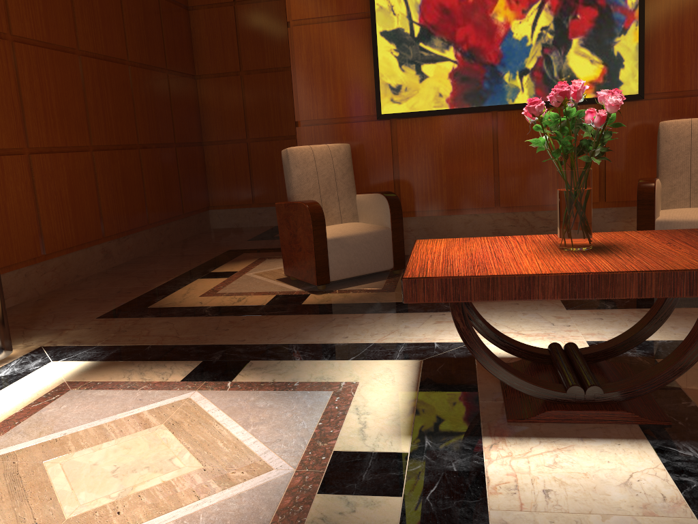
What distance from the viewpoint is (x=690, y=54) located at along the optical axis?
443cm

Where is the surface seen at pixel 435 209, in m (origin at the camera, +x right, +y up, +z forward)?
(0.71, 0.23, 4.94)

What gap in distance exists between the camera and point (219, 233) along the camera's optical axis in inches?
286

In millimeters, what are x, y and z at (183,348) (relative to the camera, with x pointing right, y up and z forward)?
(-840, -562, 3056)

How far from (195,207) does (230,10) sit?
93.2 inches

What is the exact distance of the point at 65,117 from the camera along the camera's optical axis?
15.9 feet

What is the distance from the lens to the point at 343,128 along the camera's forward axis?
496cm

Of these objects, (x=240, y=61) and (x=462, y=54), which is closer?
(x=462, y=54)

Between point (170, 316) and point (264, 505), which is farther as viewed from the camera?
point (170, 316)

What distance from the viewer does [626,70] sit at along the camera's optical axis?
14.6ft

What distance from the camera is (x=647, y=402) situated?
6.87 feet

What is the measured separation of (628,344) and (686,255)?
0.52 meters

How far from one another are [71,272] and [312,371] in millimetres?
3121

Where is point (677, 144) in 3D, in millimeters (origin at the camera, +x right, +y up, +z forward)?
(2223, 628, 4092)

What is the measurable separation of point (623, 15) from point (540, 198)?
1443 mm

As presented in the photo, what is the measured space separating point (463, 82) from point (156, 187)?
11.1ft

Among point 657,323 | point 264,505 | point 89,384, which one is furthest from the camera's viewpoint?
point 89,384

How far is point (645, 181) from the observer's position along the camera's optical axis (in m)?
3.89

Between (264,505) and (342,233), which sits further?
(342,233)

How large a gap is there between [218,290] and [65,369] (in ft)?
4.83

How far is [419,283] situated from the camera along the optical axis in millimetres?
1920

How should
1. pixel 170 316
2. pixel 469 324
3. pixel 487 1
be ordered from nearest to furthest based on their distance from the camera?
1. pixel 469 324
2. pixel 170 316
3. pixel 487 1

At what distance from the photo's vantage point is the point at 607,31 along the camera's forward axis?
175 inches
